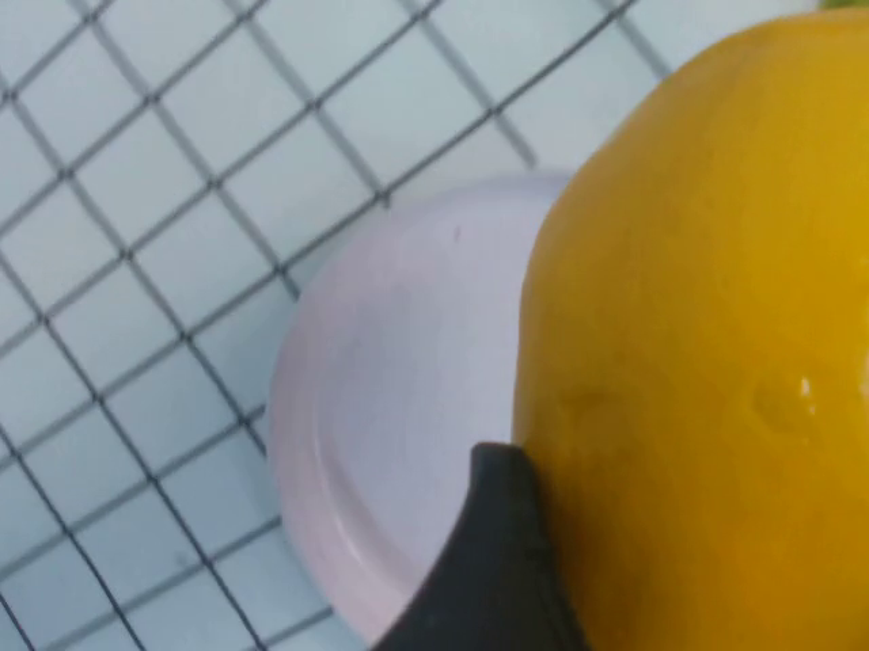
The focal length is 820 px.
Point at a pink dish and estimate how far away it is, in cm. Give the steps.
Position in the image: (395, 449)
Opposite edges: (345, 620), (437, 196)
Size in pixels = sqrt((437 - 345)^2 + (620 - 196)^2) = 434 px
Physical size: about 14.9 cm
Distance = focal length * physical size / size in pixels = 820 * 14.9 / 434 = 28.2 cm
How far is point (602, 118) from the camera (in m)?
0.250
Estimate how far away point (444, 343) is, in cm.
27.3
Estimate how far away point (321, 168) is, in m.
0.282
